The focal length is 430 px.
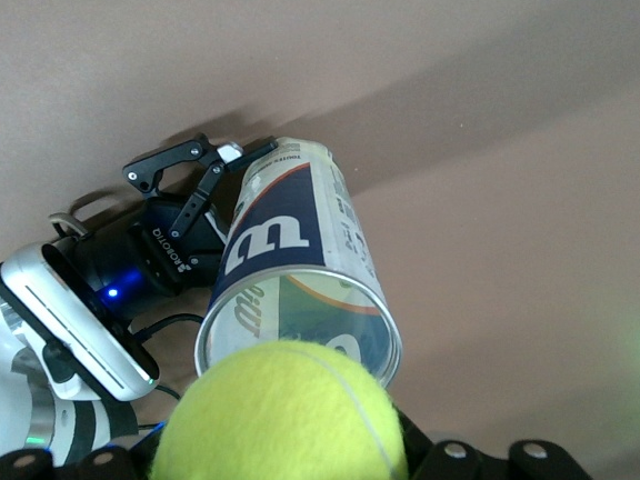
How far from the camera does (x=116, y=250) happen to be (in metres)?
0.304

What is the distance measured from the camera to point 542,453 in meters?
0.102

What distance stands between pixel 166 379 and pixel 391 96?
1.193ft

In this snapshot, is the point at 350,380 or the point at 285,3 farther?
the point at 285,3

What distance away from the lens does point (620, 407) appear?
1.754ft

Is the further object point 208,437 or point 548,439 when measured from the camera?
point 548,439

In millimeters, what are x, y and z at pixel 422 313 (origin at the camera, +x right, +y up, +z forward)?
(104, -75, 433)

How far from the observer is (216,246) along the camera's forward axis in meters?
0.328

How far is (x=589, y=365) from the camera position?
1.608ft

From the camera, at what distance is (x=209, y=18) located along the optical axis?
28.8 cm

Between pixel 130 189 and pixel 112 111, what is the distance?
62 mm

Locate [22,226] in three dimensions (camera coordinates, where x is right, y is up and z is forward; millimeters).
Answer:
(-246, 12, 354)

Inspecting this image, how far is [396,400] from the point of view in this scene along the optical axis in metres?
0.493

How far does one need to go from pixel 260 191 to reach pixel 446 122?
18.0 cm

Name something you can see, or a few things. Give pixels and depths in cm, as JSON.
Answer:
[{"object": "yellow tennis ball", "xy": [280, 430], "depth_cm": 9.6}]

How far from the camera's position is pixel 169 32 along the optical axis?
0.955 feet

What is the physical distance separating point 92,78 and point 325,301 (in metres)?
0.252

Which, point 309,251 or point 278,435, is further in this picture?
point 309,251
